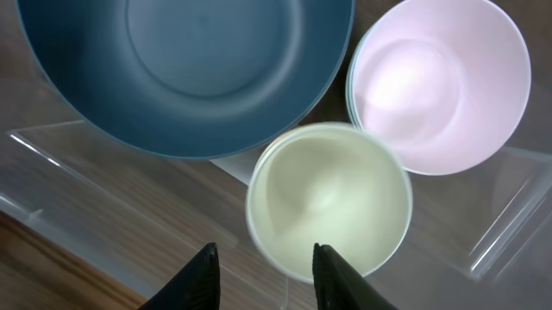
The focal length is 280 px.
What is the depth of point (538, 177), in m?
0.27
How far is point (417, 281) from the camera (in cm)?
27.5
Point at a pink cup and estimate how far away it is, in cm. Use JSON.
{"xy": [440, 86], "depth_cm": 22.4}
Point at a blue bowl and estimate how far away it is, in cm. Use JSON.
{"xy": [192, 76], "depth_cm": 22.1}
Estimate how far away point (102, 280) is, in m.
0.26
